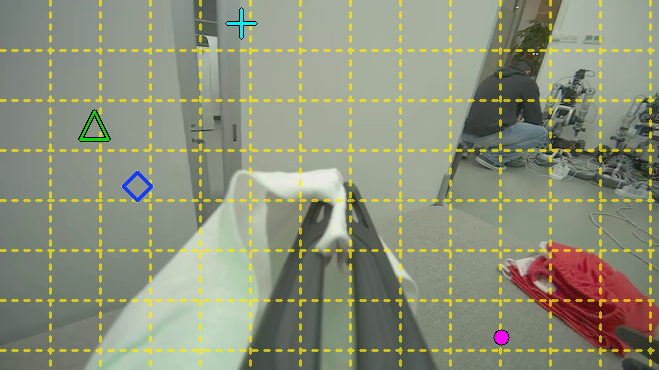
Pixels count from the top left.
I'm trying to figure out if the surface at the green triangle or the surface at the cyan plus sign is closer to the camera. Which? I'd say the surface at the green triangle.
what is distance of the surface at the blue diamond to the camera Looks like 17.7 inches.
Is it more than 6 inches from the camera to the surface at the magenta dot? yes
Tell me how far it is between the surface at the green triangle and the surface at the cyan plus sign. Close to 11.7 inches.
